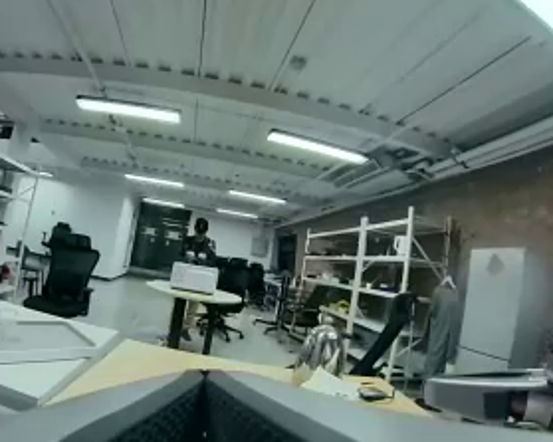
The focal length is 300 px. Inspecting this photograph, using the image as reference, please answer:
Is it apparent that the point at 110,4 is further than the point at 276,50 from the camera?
No

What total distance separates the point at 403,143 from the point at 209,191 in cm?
318.9

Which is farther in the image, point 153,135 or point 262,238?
point 262,238

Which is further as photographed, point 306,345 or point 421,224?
point 421,224

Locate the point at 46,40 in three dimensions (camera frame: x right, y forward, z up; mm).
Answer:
(-2056, 2029, 1772)

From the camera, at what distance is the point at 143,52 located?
2.363 m

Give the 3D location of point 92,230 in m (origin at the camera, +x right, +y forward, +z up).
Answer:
(-3.272, 4.667, -0.169)

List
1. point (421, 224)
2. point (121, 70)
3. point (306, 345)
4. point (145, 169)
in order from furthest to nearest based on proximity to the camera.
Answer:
point (145, 169) → point (421, 224) → point (121, 70) → point (306, 345)

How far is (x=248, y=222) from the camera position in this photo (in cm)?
575.8

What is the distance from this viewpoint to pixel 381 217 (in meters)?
4.845

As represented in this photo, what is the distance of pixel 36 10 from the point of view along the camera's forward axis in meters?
1.650

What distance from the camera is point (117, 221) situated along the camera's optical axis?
480.8 centimetres

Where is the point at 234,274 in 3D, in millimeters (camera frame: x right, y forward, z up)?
(-589, 4293, -783)

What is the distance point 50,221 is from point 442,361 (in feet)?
20.008

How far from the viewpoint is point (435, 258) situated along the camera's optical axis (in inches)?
140.04

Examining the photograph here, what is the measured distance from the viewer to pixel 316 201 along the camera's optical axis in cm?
559.0

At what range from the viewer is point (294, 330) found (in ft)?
15.082

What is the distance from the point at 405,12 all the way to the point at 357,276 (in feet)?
10.440

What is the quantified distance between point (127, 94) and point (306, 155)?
272.8 cm

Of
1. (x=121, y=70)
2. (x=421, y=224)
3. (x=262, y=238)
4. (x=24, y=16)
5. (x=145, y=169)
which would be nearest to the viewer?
(x=24, y=16)

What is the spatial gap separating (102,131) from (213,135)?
5.863 ft

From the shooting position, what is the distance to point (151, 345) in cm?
95.5

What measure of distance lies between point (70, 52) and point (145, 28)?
0.953m
